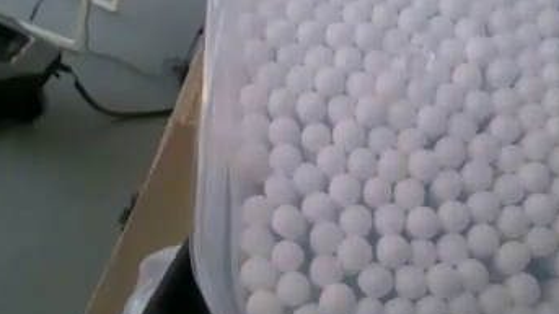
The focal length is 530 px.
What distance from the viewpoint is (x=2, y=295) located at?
4.570ft

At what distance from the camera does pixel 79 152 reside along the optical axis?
6.587 ft

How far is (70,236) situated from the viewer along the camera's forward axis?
165.2cm

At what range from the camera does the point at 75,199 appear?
179.6cm

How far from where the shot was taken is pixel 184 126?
85.6 cm

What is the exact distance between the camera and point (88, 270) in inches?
61.48

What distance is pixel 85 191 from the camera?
1844mm

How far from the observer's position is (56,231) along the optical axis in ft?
5.386

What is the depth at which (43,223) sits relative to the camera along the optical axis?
165.2 centimetres
